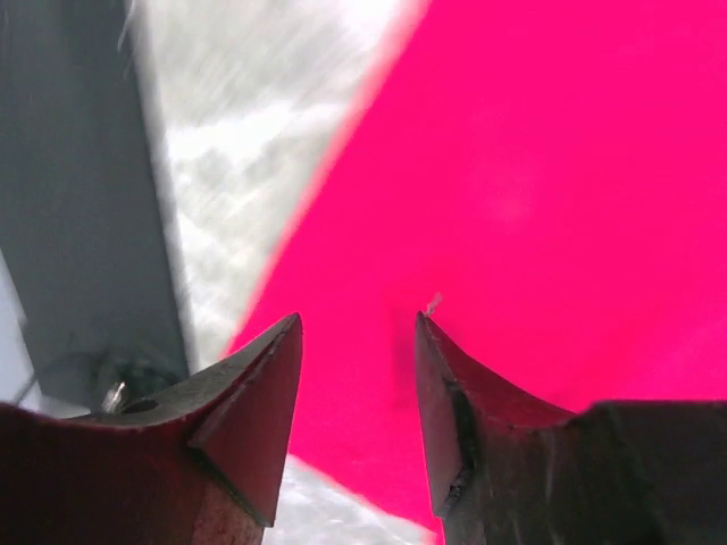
### Estimate, in the real 3D scene, the distance from pixel (335, 408) to pixel (667, 443).
A. 16.9 inches
B. 9.7 inches
C. 5.6 inches
B. 9.7 inches

### Depth reading at pixel (669, 262)?
A. 13.4 inches
B. 7.2 inches
B. 7.2 inches

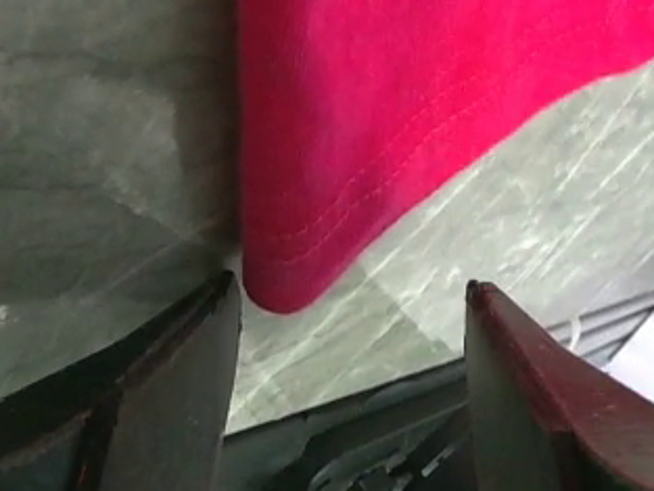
### Estimate, in the real 3D scene, the distance from pixel (134, 485) to pixel (1, 1).
A. 2.1 inches
B. 1.5 inches
C. 3.0 inches
A. 2.1 inches

### Depth reading at pixel (126, 301)?
A. 5.4 inches
B. 10.2 inches
C. 36.3 inches
D. 19.2 inches
A. 5.4 inches

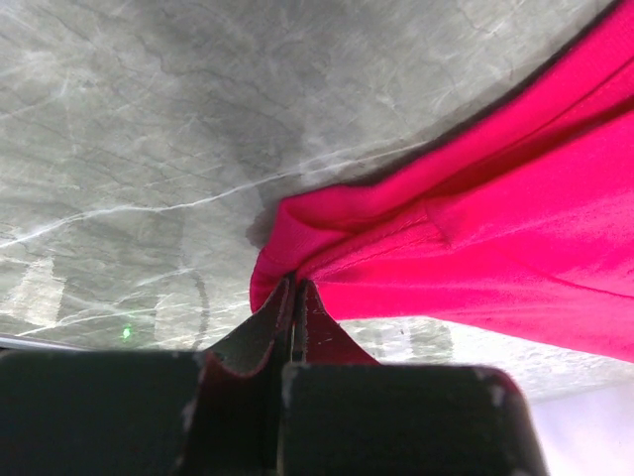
### Estimate, in the real 3D scene, the distance from pixel (137, 104) to pixel (402, 199).
A. 1.8 inches
B. 0.5 inches
C. 3.2 inches
D. 1.0 inches
C. 3.2 inches

### Depth reading at pixel (557, 446)?
A. 56.6 inches
B. 17.1 inches
C. 102.8 inches
D. 31.1 inches
D. 31.1 inches

